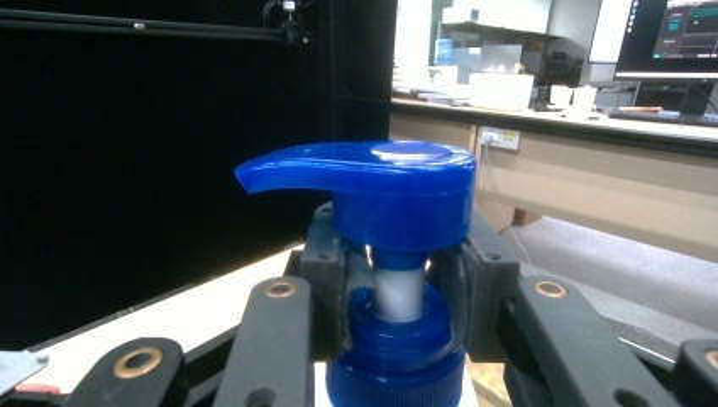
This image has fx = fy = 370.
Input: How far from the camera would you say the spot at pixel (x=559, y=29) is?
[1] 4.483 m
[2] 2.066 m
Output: 1
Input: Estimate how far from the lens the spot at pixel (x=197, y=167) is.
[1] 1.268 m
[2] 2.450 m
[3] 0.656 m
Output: 1
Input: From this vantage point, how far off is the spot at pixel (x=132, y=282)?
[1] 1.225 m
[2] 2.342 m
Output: 1
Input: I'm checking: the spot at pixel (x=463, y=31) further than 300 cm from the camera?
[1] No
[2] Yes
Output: 2
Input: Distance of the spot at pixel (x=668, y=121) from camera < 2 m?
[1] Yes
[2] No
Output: 1
